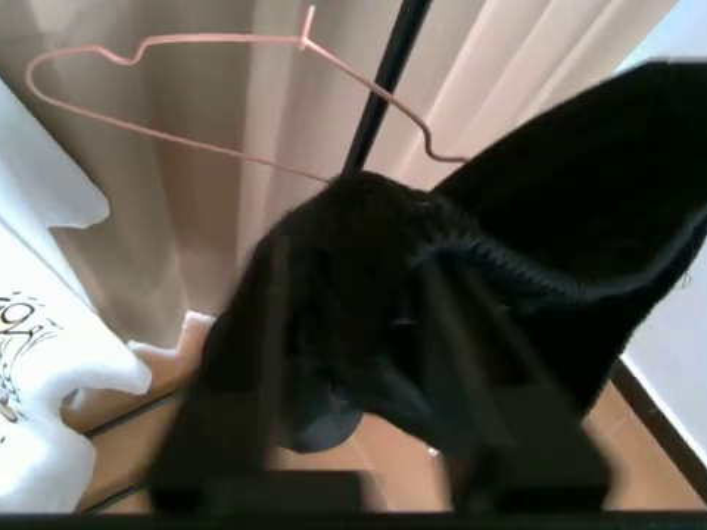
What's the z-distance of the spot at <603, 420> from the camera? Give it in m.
1.483 m
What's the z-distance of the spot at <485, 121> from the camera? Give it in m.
1.107 m
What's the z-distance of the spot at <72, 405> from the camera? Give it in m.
1.128 m
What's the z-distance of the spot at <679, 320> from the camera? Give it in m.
1.339 m
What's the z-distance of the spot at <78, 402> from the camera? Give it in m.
1.135 m
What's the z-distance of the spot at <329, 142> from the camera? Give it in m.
0.827 m
